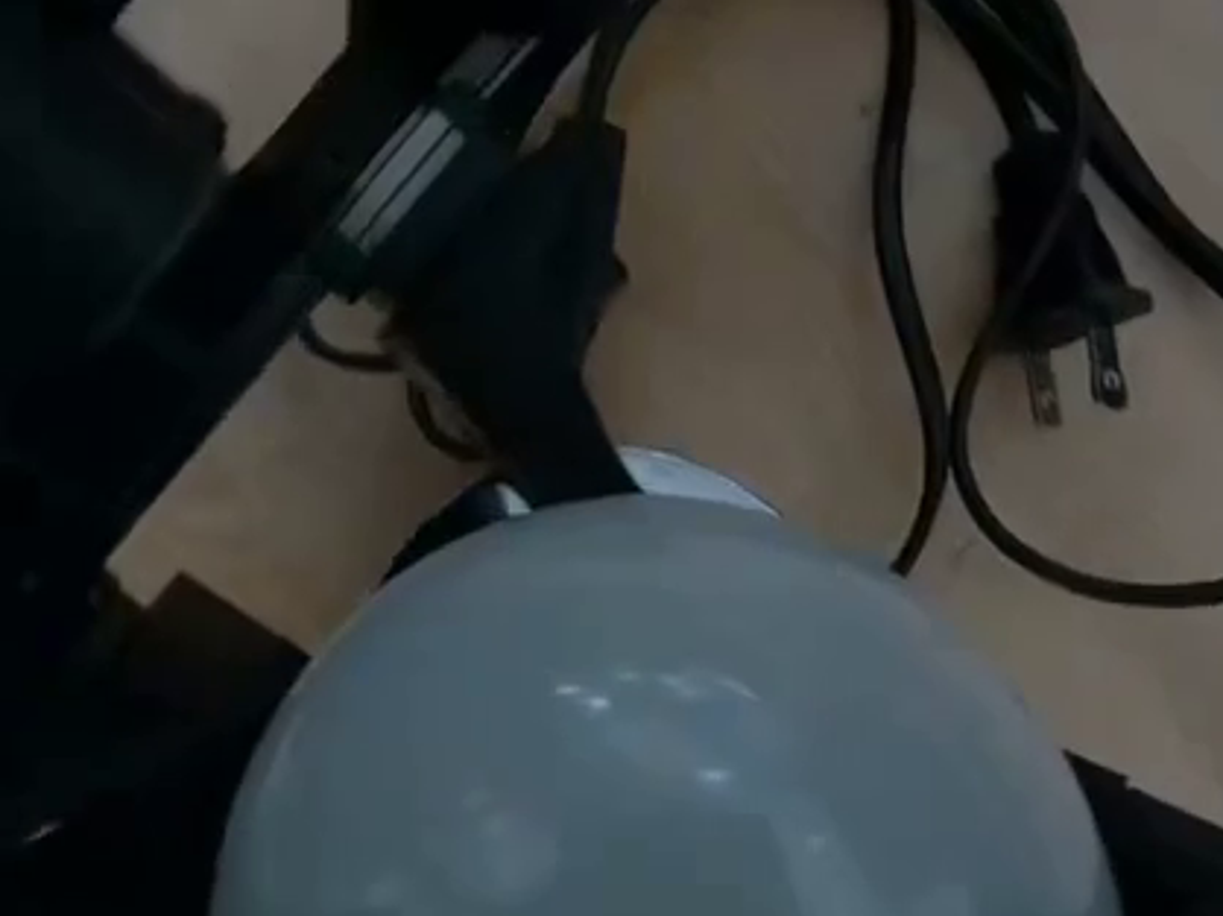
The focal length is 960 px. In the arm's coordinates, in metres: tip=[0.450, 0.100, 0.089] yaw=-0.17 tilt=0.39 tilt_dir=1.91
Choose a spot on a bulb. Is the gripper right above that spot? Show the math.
Bulb: pixel (671, 785)
Going straight down, the gripper lands at: (608, 688)
Offset right in the image ≈ 0.009 m
Offset up in the image ≈ 0.003 m
Image right, in the arm's axes = (cos(yaw), sin(yaw)) = (cos(-0.17), sin(-0.17)) = (0.986, -0.169)
Image up, in the arm's axes = (-sin(yaw), cos(yaw)) = (0.169, 0.986)
Move = offset right × image right + offset up × image up = 0.009 × (0.986, -0.169) + 0.003 × (0.169, 0.986) = (0.009, 0.001) m
New position = tip + move = (0.450, 0.100) + (0.009, 0.001) = (0.459, 0.101) m
Length of the move = √(0.009² + 0.001²) = 0.009 m
Lined up (within 0.02 m)? 0.009 < 0.02, so yes
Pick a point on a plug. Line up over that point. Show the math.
Plug: pixel (1098, 285)
Going straight down, the gripper lands at: (608, 688)
Offset right in the image ≈ 0.083 m
Offset up in the image ≈ 0.063 m
Image right, in the arm's axes = (cos(yaw), sin(yaw)) = (cos(-0.17), sin(-0.17)) = (0.986, -0.169)
Image up, in the arm's axes = (-sin(yaw), cos(yaw)) = (0.169, 0.986)
Move = offset right × image right + offset up × image up = 0.083 × (0.986, -0.169) + 0.063 × (0.169, 0.986) = (0.092, 0.048) m
New position = tip + move = (0.450, 0.100) + (0.092, 0.048) = (0.542, 0.148) m
Length of the move = √(0.092² + 0.048²) = 0.104 m
Lined up already (within 0.02 m)? 0.104 ≥ 0.02, so no
